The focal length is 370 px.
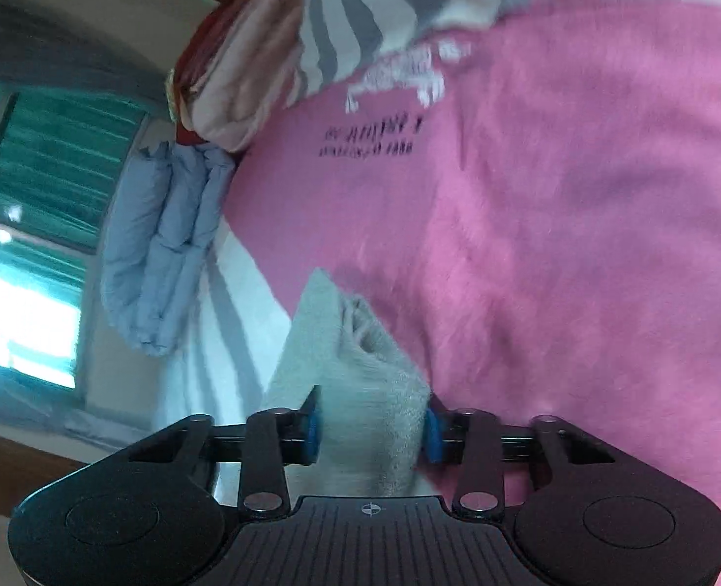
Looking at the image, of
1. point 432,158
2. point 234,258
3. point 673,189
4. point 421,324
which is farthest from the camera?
point 234,258

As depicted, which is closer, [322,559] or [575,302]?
[322,559]

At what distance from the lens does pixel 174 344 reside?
82.2 centimetres

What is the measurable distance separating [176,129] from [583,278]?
83.3 centimetres

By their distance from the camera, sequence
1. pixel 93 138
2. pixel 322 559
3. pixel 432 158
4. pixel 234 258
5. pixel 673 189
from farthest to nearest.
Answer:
1. pixel 93 138
2. pixel 234 258
3. pixel 432 158
4. pixel 673 189
5. pixel 322 559

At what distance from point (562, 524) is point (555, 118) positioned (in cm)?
13.4

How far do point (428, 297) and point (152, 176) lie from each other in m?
0.749

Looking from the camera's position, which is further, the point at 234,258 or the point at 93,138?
the point at 93,138

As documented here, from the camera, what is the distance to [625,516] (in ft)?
0.133

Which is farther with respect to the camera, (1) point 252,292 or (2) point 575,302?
(1) point 252,292

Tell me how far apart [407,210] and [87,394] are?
2.000 metres

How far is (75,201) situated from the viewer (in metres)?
1.287

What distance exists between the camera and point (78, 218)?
1316 millimetres

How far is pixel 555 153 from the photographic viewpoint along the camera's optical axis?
0.372 ft

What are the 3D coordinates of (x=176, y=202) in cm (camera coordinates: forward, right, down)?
(72.2, -41.2, -20.5)

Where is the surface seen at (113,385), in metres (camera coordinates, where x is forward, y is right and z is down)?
(1.504, -1.272, 0.451)

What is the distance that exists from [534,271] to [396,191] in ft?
0.357

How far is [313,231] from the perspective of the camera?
0.959 feet

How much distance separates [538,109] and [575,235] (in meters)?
0.060

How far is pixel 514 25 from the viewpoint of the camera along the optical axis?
14.3 cm

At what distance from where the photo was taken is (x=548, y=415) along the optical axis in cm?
9.4

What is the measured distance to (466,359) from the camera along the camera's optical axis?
0.131 m

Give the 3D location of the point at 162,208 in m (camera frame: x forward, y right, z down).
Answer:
(0.723, -0.451, -0.195)
